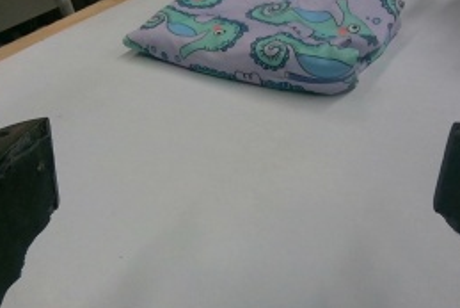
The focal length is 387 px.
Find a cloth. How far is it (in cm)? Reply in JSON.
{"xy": [268, 31], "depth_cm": 31.1}
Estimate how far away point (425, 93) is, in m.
0.27
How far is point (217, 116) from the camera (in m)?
0.28
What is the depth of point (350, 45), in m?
0.28
